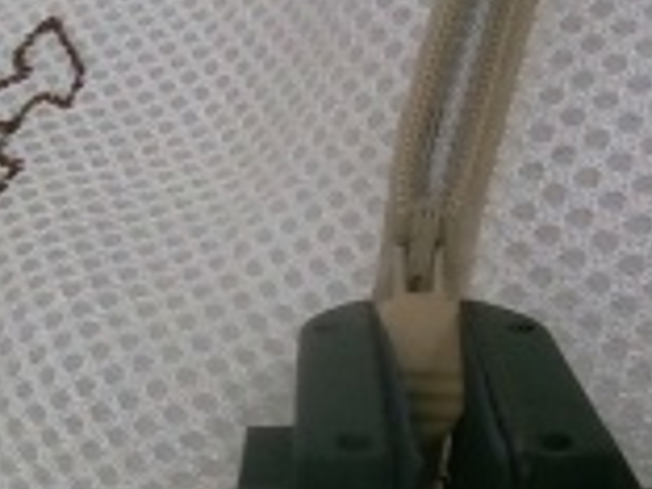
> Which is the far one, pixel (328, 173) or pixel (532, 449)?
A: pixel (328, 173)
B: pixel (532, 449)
A
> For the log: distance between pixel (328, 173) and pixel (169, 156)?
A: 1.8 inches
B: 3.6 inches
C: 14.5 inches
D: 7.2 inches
A
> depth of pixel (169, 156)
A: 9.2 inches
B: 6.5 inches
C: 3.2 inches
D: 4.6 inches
B
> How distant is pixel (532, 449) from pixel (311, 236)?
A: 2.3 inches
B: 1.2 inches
A
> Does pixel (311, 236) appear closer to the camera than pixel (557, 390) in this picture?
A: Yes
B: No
B
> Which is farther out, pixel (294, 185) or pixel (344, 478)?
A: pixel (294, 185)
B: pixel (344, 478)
A
